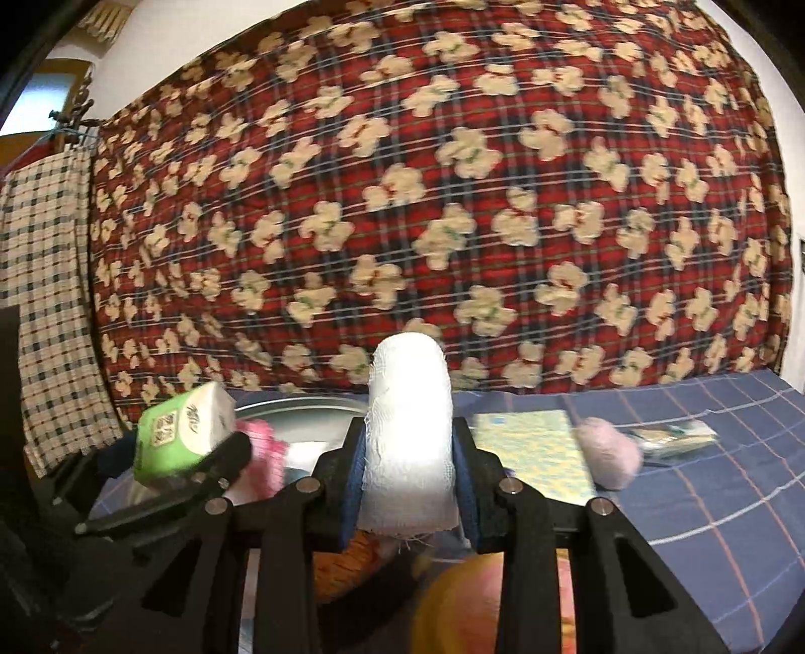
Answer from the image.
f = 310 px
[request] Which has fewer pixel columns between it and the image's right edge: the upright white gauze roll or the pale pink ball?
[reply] the pale pink ball
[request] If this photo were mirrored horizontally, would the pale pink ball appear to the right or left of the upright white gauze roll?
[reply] left
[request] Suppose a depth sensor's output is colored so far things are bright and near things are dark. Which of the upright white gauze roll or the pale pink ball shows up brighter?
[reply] the pale pink ball
